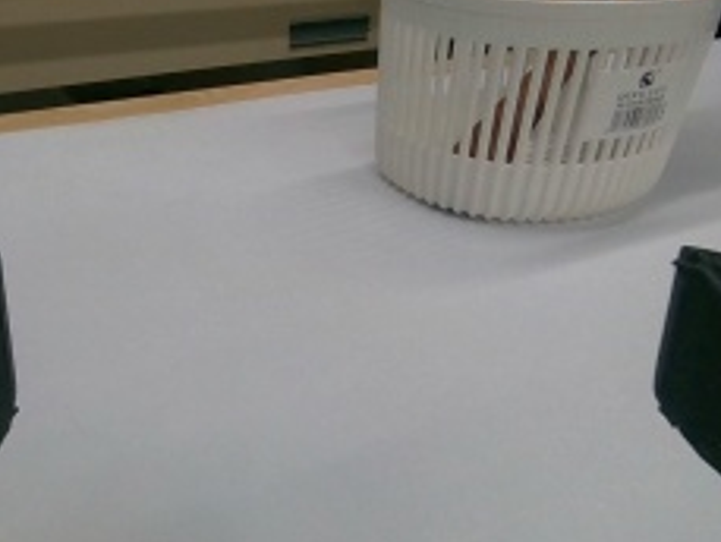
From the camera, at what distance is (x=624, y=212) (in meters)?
0.348

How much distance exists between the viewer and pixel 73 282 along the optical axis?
0.261 meters

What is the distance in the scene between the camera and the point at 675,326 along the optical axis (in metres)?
0.096

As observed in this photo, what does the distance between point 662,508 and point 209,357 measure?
13.9 centimetres

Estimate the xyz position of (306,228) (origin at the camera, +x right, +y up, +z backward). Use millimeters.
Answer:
(-25, 20, -313)

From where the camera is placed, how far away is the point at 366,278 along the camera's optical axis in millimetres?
282

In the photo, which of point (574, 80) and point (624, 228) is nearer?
point (574, 80)

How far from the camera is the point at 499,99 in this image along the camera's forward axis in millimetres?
294

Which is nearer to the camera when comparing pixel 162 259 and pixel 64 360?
pixel 64 360

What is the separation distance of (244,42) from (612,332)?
140.3cm

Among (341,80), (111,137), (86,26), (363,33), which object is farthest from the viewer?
(363,33)

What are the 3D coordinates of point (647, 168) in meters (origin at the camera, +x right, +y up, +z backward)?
(0.131, 0.048, -0.336)

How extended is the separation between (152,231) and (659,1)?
227 mm

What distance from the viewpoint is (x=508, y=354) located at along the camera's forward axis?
24.8 centimetres

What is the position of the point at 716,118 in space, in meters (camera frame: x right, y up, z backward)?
(0.228, 0.100, -0.476)

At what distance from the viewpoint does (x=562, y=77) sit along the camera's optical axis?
11.21 inches

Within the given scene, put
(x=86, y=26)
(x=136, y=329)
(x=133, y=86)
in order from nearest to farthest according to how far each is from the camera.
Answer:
(x=136, y=329) → (x=86, y=26) → (x=133, y=86)

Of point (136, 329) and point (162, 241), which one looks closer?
point (136, 329)

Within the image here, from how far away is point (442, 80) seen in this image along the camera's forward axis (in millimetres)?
297

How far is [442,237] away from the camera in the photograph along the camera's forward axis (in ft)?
1.033

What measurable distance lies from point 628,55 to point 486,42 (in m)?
0.057

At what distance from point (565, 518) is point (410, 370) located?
0.066 meters

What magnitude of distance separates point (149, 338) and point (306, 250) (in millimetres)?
86
